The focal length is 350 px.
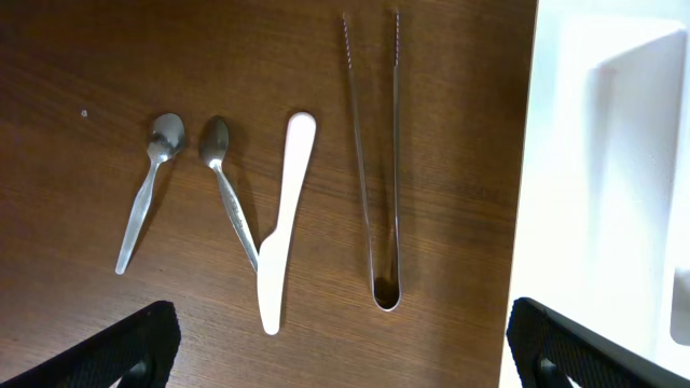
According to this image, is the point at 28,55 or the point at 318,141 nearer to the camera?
the point at 318,141

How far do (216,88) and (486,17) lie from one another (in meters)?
0.22

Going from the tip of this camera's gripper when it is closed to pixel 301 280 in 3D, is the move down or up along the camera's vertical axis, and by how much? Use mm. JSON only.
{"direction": "down", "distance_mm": 34}

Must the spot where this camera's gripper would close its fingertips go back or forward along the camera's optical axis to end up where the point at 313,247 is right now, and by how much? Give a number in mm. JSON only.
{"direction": "forward", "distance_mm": 181}

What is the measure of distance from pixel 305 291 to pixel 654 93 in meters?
0.28

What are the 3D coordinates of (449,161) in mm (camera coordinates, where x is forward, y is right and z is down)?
(271, 80, -26)

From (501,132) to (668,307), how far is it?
0.497 feet

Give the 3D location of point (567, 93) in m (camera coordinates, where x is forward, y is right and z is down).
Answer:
(0.261, 0.167, -0.077)

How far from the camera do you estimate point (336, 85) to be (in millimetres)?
279

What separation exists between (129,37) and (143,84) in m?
0.04

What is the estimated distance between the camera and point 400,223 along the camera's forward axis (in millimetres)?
272

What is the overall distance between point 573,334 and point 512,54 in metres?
0.26

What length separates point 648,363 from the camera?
61mm

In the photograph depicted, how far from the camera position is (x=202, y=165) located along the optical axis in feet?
0.93

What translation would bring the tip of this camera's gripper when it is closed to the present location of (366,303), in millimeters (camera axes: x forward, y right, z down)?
(177, 16, 50)

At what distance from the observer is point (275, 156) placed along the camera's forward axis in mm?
281

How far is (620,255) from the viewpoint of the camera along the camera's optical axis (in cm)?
23.8

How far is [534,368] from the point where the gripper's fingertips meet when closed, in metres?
0.05

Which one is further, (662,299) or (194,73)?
(194,73)

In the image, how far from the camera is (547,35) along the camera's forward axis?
0.722ft

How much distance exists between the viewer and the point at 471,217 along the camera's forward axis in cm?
26.8

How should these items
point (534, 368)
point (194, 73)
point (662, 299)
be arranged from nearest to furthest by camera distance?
1. point (534, 368)
2. point (662, 299)
3. point (194, 73)

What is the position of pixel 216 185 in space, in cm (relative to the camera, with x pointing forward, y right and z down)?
(28.3, -10.5, -0.7)

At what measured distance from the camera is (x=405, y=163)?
27.3 centimetres

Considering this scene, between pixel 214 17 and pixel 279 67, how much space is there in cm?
7.1

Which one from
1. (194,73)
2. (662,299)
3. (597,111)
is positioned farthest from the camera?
(194,73)
